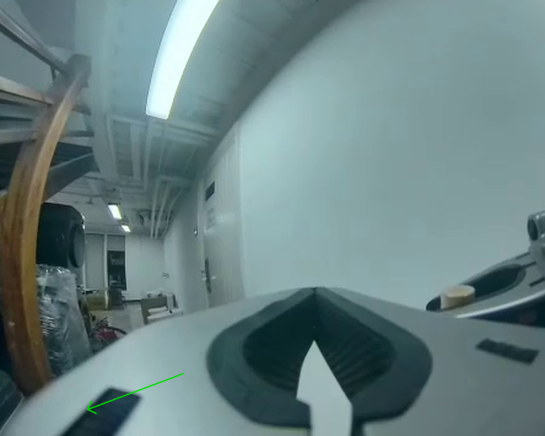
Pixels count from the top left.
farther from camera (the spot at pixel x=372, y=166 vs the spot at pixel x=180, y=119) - The spot at pixel x=180, y=119.
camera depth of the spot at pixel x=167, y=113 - 115.9 centimeters.
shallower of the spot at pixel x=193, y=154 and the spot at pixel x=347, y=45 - The spot at pixel x=347, y=45.
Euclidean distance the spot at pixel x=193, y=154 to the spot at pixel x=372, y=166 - 197.5 centimeters.
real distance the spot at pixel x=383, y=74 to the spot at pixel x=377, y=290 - 64.7 centimeters.
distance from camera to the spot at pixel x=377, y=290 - 42.8 centimeters.
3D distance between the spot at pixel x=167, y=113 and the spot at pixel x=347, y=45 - 122.9 centimeters.
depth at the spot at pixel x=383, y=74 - 40.0 centimeters.
